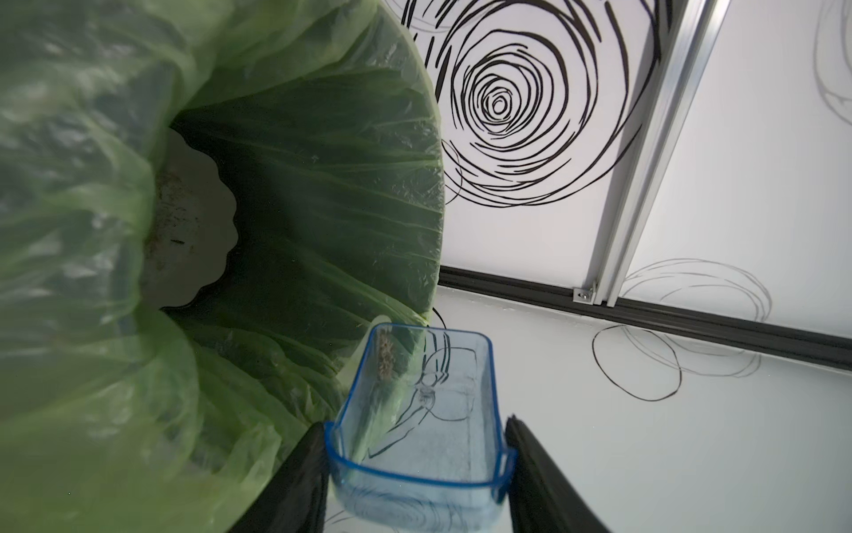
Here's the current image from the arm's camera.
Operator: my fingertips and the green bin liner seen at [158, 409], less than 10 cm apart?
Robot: yep
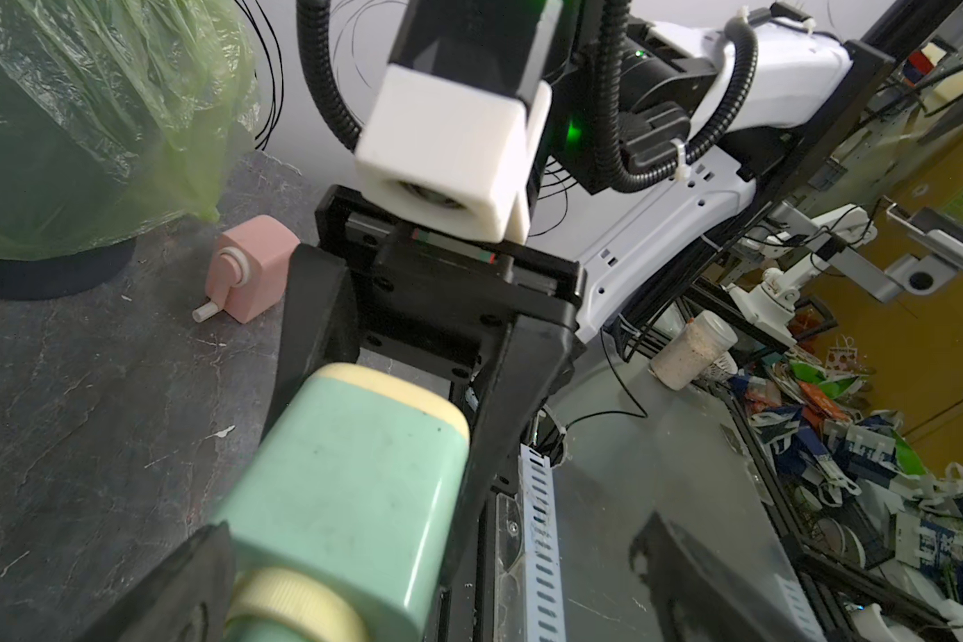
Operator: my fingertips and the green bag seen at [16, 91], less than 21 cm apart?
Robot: nope
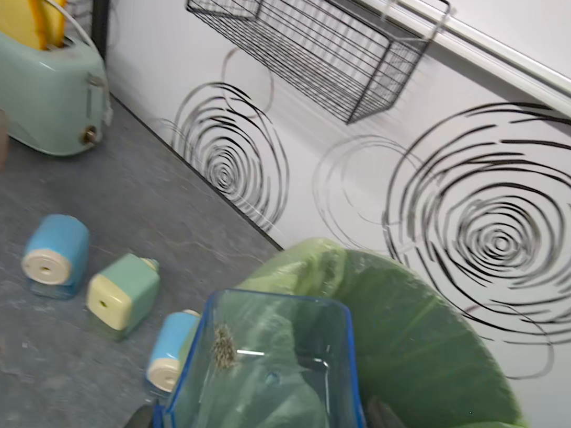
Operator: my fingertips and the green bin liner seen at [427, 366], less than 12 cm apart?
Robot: nope
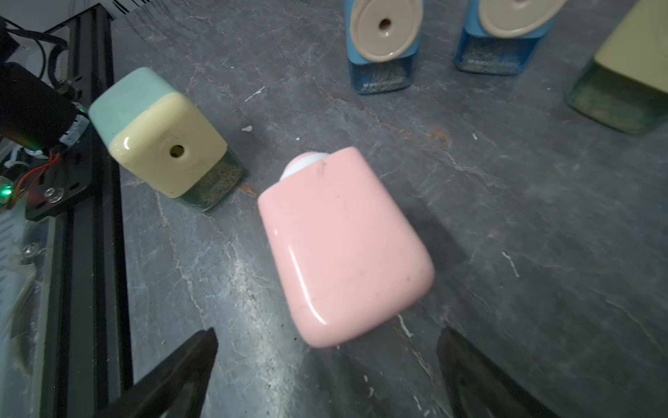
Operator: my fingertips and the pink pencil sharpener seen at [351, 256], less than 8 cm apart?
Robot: yep
